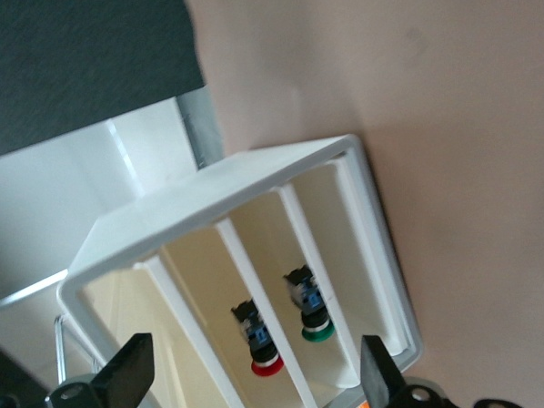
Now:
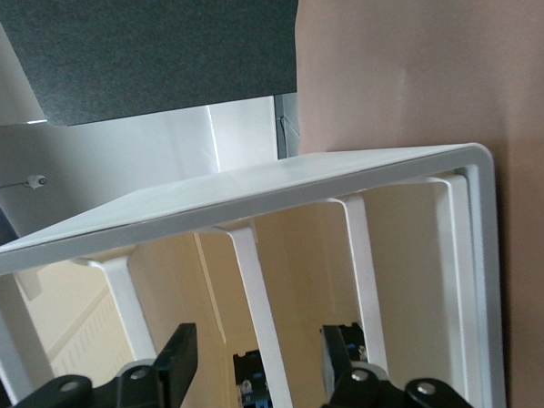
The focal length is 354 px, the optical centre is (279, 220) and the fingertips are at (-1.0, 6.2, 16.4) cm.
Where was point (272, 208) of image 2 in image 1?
[238, 202]
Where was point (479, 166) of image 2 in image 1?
[354, 147]
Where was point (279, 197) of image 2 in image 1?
[241, 195]
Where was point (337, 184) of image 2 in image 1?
[274, 178]
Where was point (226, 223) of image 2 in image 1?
[212, 219]
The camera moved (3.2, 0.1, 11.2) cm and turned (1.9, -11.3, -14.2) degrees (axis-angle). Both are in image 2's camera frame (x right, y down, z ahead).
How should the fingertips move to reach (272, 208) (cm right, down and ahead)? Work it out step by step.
Same point in image 1: (238, 202)
Lens distortion: small
Corrected for the turn = (238, 202) rotated by (-1.9, 11.3, 14.2) degrees = (312, 213)
Parallax in x = 312 - 272 = 40 px
Pixels from centre = 312 - 279 = 33 px
Depth = (focal length * move right - pixels from centre * move ahead) / parallax = (354 * 3.2 - 33 * 11.2) / 40 = (1132.8 - 369.6) / 40 = 763.2 / 40 = 19.1 cm
Right of the camera = (x - centre x) * depth / focal length = (272 - 279) * 19.1 / 354 = -0.4 cm
Down from the camera = (y - centre y) * depth / focal length = (208 - 220) * 19.1 / 354 = -0.6 cm
Offset = (right, down, depth) - fingertips = (-0.4, -0.6, 19.1) - (-1.0, 6.2, 16.4) = (0.6, -6.8, 2.7) cm
Between the fingers? no
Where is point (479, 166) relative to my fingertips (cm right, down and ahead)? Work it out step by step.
Same point in image 1: (354, 147)
Lens distortion: small
Corrected for the turn = (354, 147) rotated by (-1.9, 11.3, 14.2) degrees = (445, 185)
Parallax in x = 445 - 479 = -34 px
Pixels from centre = 445 - 279 = 166 px
Depth = (focal length * move right - pixels from centre * move ahead) / parallax = (354 * 3.2 - 166 * 11.2) / (-34) = (1132.8 - 1859.2) / (-34) = -726.4 / (-34) = 21.4 cm
Right of the camera: about 12.2 cm
Down from the camera: about -3.3 cm
Offset = (right, down, depth) - fingertips = (12.2, -3.3, 21.4) - (-1.0, 6.2, 16.4) = (13.2, -9.5, 5.0) cm
Between the fingers? no
